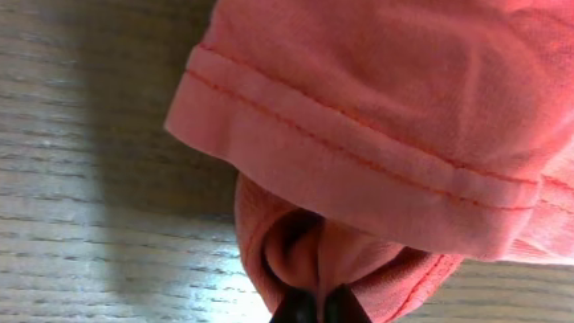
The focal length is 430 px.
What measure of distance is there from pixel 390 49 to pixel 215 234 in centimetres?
6.0

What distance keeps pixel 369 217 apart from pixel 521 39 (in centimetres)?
5.2

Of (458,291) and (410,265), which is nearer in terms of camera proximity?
(410,265)

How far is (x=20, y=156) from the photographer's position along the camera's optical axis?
0.10 m

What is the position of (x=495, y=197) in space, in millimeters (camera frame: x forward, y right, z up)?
(95, 47, -8)

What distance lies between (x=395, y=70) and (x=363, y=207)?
30 mm

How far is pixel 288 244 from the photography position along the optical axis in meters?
0.10

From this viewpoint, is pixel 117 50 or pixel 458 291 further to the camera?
pixel 458 291

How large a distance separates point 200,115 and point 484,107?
0.06 metres

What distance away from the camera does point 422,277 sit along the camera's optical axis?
0.342 ft

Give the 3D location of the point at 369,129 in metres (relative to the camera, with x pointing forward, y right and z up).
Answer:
(0.090, 0.017, 0.007)

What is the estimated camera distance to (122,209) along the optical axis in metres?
0.10

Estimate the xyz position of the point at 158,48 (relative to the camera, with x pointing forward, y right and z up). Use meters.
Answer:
(0.094, -0.027, 0.024)

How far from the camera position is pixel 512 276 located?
0.408 ft

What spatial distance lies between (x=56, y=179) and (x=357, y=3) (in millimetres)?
75

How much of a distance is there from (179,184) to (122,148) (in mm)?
15

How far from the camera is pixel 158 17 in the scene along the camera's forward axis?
9.2 centimetres

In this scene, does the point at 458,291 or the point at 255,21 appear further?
the point at 458,291

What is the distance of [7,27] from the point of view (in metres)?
0.09

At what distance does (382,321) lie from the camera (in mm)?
108

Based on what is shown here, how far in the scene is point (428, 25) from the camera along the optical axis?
3.43 inches
